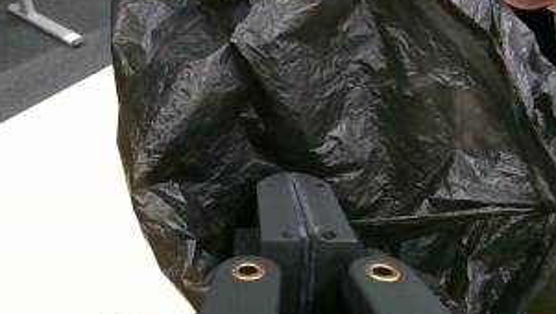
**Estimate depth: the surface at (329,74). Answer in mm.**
123 millimetres

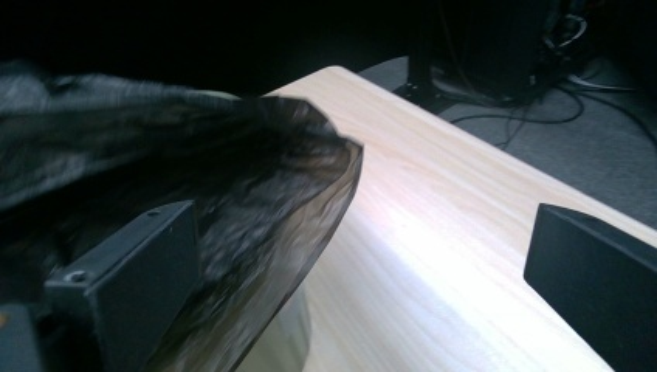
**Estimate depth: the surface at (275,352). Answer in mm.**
295 millimetres

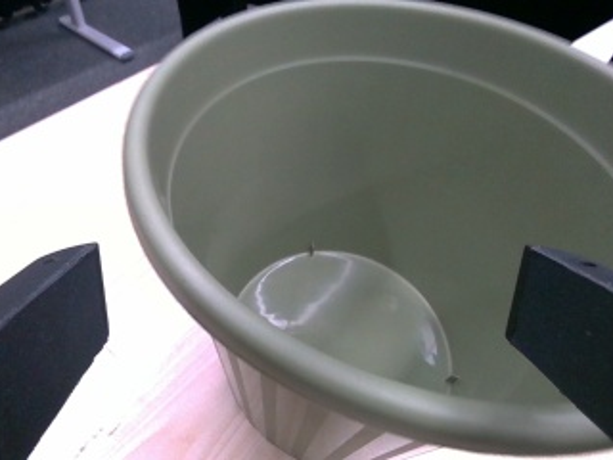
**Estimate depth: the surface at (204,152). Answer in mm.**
204 millimetres

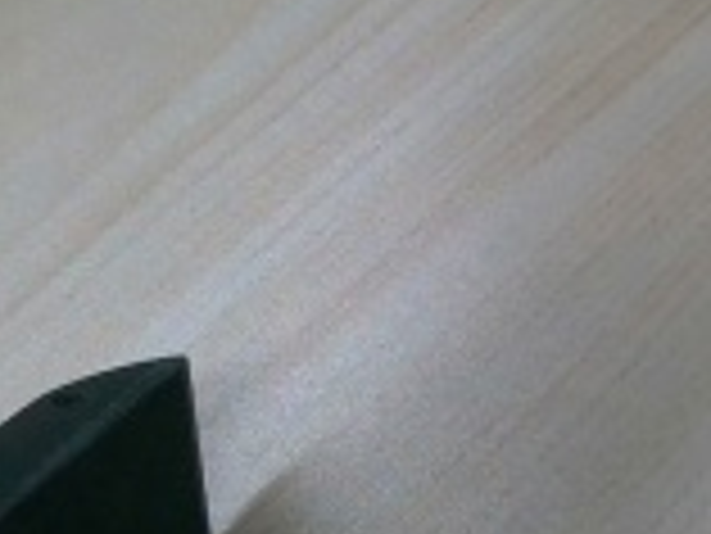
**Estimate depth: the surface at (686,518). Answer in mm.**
93 millimetres

